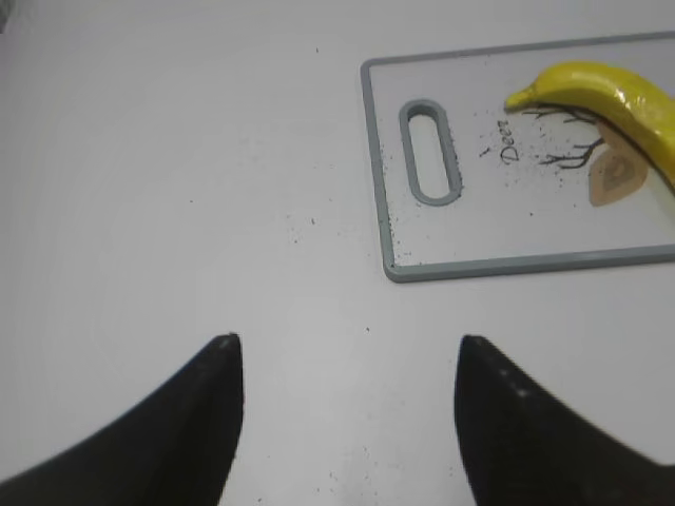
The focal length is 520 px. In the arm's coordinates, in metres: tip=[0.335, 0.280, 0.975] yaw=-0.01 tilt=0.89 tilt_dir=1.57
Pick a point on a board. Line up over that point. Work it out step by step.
Board: at (497, 263)
Spot straight below the gripper: (348, 481)
Error right in the image ≈ 0.106 m
Error up in the image ≈ 0.141 m
Image right, in the arm's axes = (cos(yaw), sin(yaw)) = (cos(-0.01), sin(-0.01)) = (1.000, -0.010)
Image up, in the arm's axes = (-sin(yaw), cos(yaw)) = (0.010, 1.000)
Move = error right × image right + error up × image up = 0.106 × (1.000, -0.010) + 0.141 × (0.010, 1.000) = (0.107, 0.140) m
Target = tip + move = (0.335, 0.280) + (0.107, 0.140) = (0.442, 0.420) m
Length of the move = √(0.107² + 0.140²) = 0.176 m
Lined up to begin with (within 0.02 m)? 0.176 ≥ 0.02, so no
